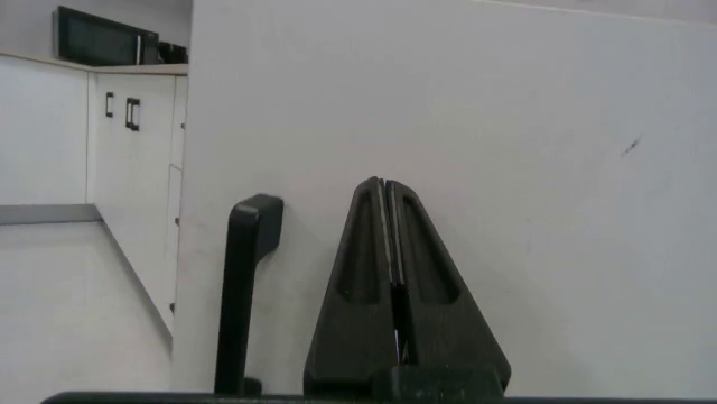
Estimate how far from the lens the surface at (92, 175) is.
1.70 meters
Can you tell how far the surface at (92, 351) is from the camera?
1.08 meters
Work out how far the surface at (114, 101) is from the camera's viewpoint.
1.36 meters
If I'm looking through this camera, how far away is the surface at (140, 89)?
1.12 meters
Of the two, the surface at (143, 331) and the surface at (58, 148), which one is farther back?
the surface at (58, 148)
